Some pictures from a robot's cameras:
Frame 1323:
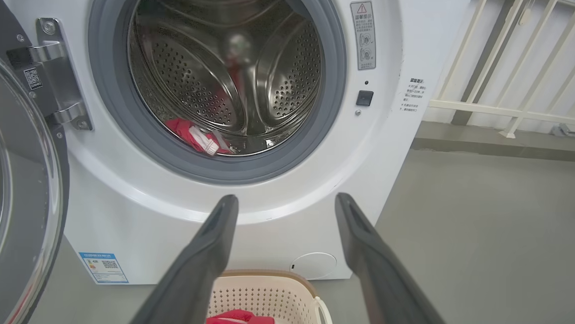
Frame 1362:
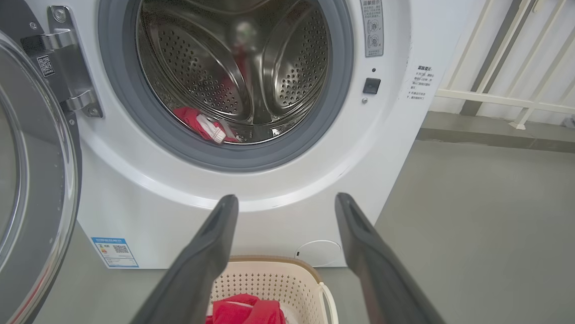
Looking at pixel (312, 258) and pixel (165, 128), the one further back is pixel (312, 258).
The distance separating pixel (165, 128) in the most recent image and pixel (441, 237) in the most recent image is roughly 0.851 meters.
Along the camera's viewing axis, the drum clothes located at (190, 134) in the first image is 0.466 meters out.
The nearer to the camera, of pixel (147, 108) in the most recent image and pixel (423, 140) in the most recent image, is pixel (147, 108) in the most recent image.
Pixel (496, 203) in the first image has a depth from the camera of 1.017 meters.
